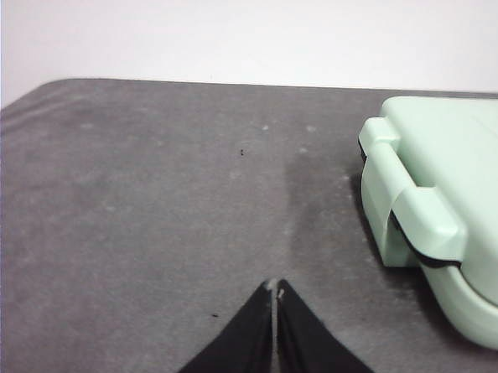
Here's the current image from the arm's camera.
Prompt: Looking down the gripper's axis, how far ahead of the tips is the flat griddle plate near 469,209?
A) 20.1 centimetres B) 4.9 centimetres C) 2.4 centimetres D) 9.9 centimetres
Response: D

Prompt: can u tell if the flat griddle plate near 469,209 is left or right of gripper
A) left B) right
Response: B

